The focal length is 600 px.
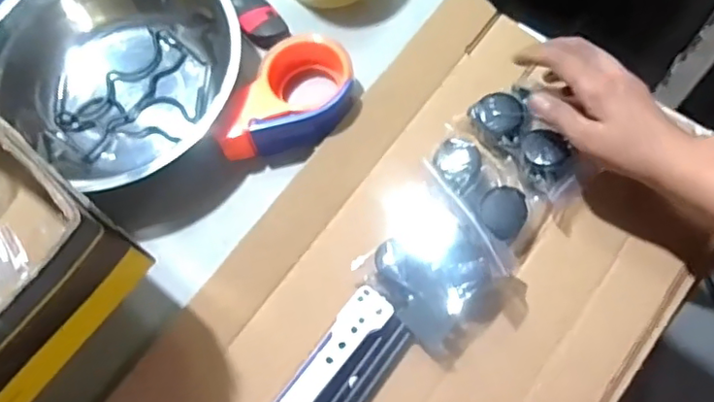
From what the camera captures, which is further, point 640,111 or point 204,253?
point 204,253

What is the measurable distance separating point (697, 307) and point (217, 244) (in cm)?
114.3

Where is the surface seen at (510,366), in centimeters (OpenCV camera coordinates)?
(12.9, 13.8, 50.0)

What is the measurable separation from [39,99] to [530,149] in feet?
1.587

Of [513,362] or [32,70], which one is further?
[32,70]

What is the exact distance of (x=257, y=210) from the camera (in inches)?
21.89

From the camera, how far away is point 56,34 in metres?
0.609

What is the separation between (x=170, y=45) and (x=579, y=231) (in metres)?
0.447

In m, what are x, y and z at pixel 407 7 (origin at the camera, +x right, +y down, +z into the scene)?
(0.054, -0.204, 0.631)

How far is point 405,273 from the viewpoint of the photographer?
498 mm

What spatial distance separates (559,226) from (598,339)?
10.1 cm

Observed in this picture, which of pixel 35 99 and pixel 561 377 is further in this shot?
pixel 35 99

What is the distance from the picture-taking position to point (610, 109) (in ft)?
1.517

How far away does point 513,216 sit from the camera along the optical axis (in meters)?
0.513

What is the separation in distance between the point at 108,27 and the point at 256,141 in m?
0.177

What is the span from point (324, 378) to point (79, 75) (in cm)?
39.8

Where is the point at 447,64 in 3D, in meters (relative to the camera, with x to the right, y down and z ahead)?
(0.090, -0.135, 0.594)

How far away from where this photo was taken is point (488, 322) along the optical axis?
1.683ft

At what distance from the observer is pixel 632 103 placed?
461 mm

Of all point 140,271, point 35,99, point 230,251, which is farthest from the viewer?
point 35,99

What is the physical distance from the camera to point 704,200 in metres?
0.432

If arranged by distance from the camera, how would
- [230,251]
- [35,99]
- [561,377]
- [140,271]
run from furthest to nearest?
[35,99], [230,251], [561,377], [140,271]

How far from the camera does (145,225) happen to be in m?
0.583
